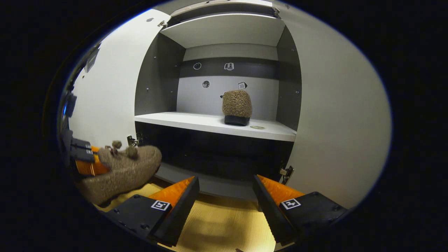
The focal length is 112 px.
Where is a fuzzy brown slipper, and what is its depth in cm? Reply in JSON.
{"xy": [237, 107], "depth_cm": 22.1}
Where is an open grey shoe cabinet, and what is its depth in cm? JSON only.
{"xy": [164, 77], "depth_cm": 38.9}
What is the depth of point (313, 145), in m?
0.129
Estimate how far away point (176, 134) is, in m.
0.541
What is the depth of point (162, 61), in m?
0.334
